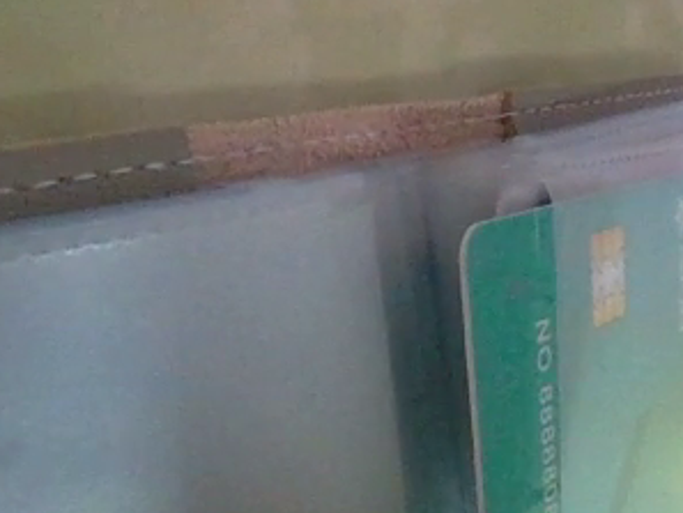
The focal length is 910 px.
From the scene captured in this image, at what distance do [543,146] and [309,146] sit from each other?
0.088ft

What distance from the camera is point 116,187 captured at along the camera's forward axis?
0.083 meters

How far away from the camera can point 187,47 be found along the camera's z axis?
0.291 feet

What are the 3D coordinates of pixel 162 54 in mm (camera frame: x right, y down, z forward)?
(-16, -18, 87)

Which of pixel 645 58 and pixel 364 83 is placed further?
pixel 645 58

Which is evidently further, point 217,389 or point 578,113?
point 578,113

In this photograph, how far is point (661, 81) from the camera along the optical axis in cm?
14.5

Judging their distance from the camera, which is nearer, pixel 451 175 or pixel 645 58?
pixel 451 175

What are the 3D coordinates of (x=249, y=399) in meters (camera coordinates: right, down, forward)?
(-0.008, 0.013, 0.086)

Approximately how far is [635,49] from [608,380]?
60 mm

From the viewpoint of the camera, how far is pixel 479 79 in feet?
0.378

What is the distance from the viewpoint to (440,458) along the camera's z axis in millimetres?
104

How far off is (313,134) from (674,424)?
6.3 cm

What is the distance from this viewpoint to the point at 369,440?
3.80 inches

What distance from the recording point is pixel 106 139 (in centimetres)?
8.3

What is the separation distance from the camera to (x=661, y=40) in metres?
0.145

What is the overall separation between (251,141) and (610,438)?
5.4 cm
